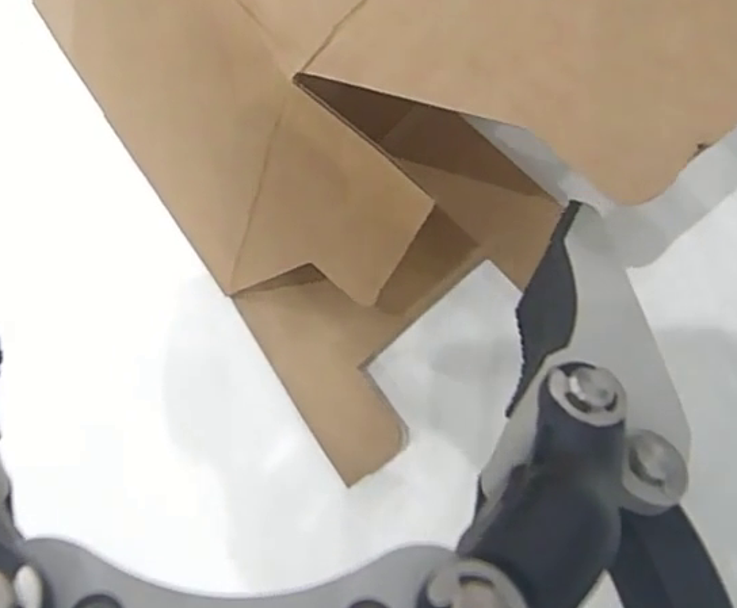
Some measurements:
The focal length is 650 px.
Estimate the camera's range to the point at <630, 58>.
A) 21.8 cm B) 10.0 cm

B

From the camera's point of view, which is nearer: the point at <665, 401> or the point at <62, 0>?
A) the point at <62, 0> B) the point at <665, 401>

B

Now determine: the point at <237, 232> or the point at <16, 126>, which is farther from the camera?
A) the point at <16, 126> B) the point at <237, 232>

A

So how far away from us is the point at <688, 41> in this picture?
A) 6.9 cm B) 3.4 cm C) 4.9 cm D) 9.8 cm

D

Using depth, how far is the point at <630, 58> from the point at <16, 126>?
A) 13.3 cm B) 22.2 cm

B

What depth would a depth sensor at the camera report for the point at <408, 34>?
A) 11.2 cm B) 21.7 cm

A

